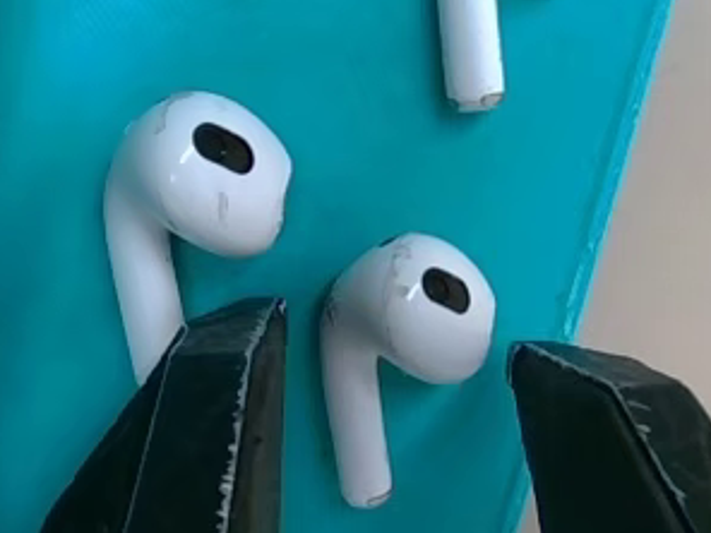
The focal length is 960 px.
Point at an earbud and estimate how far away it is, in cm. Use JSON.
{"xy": [404, 310], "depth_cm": 9.4}
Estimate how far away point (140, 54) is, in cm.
9.3
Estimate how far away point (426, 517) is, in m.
0.110
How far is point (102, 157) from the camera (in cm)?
9.4
